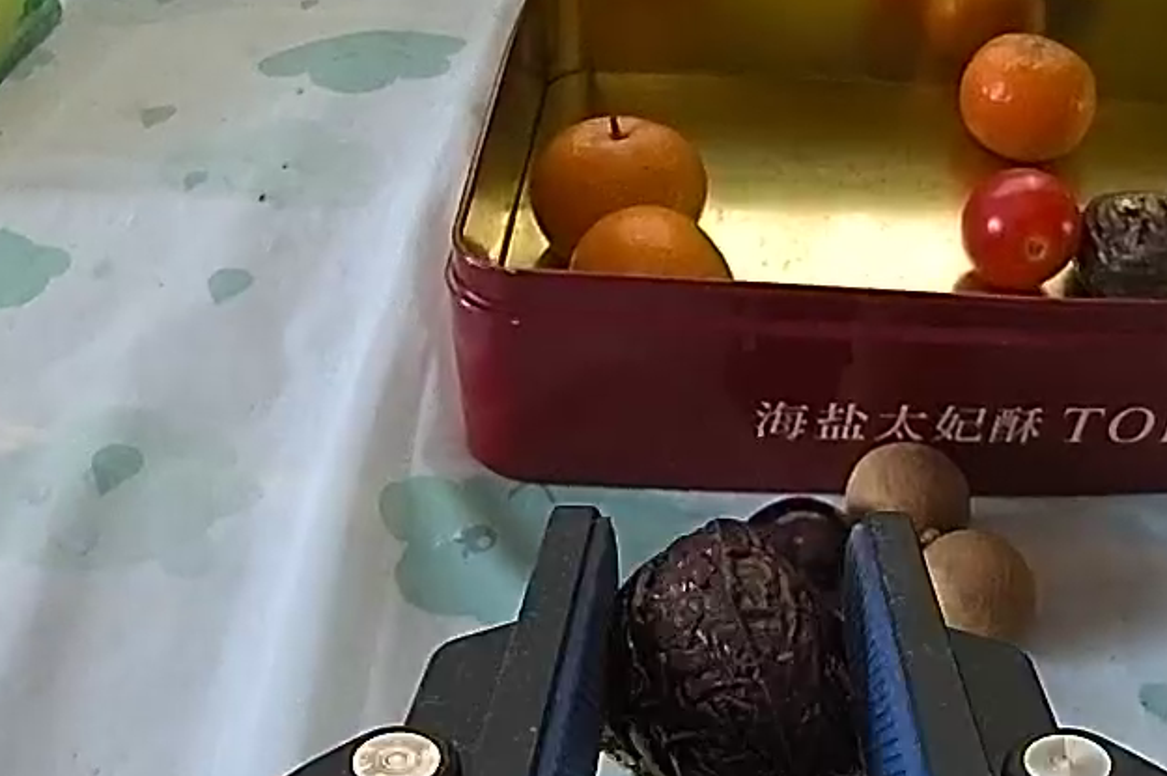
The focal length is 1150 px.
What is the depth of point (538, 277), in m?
0.20
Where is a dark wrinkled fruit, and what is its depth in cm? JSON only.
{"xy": [723, 668], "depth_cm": 10.3}
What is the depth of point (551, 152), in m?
0.27
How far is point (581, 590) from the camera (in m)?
0.11
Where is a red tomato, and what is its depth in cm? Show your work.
Position in the image: (1024, 221)
Opposite edges: (962, 229), (1080, 229)
Size in the image = 1080 - 962 = 118 px
Physical size ≈ 2.9 cm
Distance = focal length × physical size / size in the image = 1150 × 2.9 / 118 = 28.3 cm
